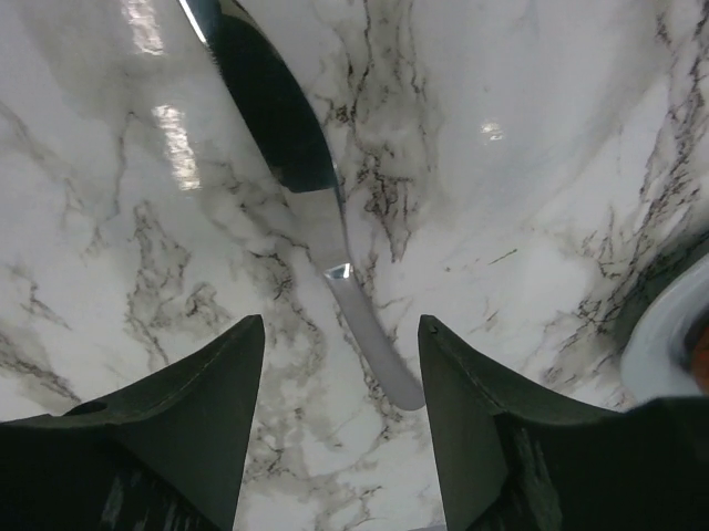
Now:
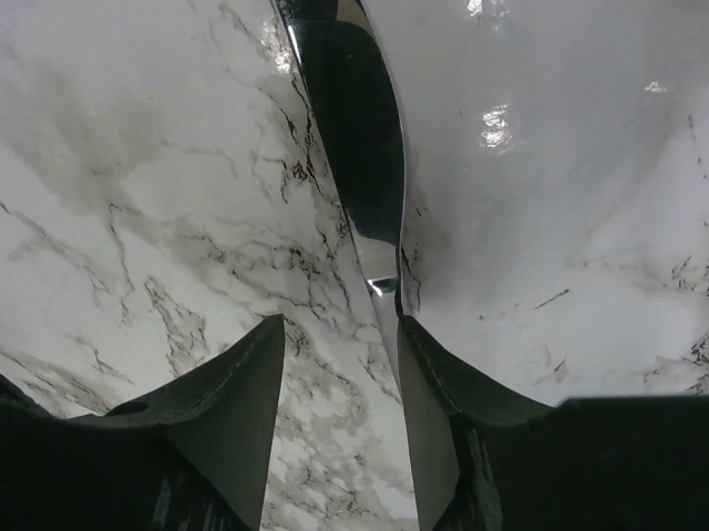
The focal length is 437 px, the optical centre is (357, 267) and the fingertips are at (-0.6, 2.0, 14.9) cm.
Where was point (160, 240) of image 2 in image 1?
[173, 161]
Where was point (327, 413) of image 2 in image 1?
[284, 362]
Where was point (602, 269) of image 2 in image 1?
[542, 234]
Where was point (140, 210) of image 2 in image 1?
[163, 124]
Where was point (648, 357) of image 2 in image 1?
[551, 311]
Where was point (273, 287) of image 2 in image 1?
[276, 225]
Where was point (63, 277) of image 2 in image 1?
[30, 189]
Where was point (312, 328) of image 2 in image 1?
[301, 270]
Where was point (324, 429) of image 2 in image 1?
[274, 381]
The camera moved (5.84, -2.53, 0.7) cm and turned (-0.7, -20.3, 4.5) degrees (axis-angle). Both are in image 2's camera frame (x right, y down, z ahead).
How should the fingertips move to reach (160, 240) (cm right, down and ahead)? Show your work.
In image 1: (173, 161)
Lens distortion: small
Corrected for the turn = (173, 161) rotated by (0.7, 20.3, -4.5) degrees = (330, 172)
Shift in x = 330 - 160 = 170 px
Pixels from centre = 330 - 357 = -27 px
Depth = (focal length * move right - pixels from centre * move ahead) / shift = (437 * 5.84 - (-27) * 0.7) / 170 = (2552.08 - (-18.9)) / 170 = 2570.98 / 170 = 15.1 cm
Right of the camera = (x - centre x) * depth / focal length = (160 - 357) * 15.1 / 437 = -6.8 cm
Down from the camera = (y - centre y) * depth / focal length = (240 - 267) * 15.1 / 437 = -0.9 cm
From the fingertips = (right, down, depth) - fingertips = (-6.8, -0.9, 15.1) - (-0.6, 2.0, 14.9) = (-6.2, -2.9, 0.2) cm
If I closed now, would that point be between the fingertips? no
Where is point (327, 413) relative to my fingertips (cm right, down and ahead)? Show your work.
In image 1: (284, 362)
Lens distortion: small
Corrected for the turn = (284, 362) rotated by (0.7, 20.3, -4.5) degrees = (448, 356)
Shift in x = 448 - 327 = 121 px
Pixels from centre = 448 - 357 = 91 px
Depth = (focal length * move right - pixels from centre * move ahead) / shift = (437 * 5.84 - 91 * 0.7) / 121 = (2552.08 - 63.7) / 121 = 2488.38 / 121 = 20.6 cm
Right of the camera = (x - centre x) * depth / focal length = (327 - 357) * 20.6 / 437 = -1.4 cm
Down from the camera = (y - centre y) * depth / focal length = (413 - 267) * 20.6 / 437 = 6.9 cm
From the fingertips = (right, down, depth) - fingertips = (-1.4, 6.9, 20.6) - (-0.6, 2.0, 14.9) = (-0.8, 4.9, 5.7) cm
If I closed now, would that point be between the fingertips? no
